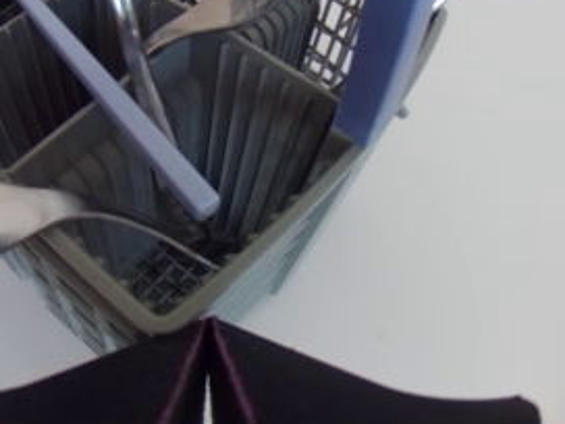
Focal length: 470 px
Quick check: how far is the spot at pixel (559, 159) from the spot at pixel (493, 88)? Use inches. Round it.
~3 in.
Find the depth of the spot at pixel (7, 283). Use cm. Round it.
~19 cm.
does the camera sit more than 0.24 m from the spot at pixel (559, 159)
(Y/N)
Y.
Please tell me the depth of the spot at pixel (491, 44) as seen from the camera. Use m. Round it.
~0.36 m.
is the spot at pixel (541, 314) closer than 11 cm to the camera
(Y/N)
N.
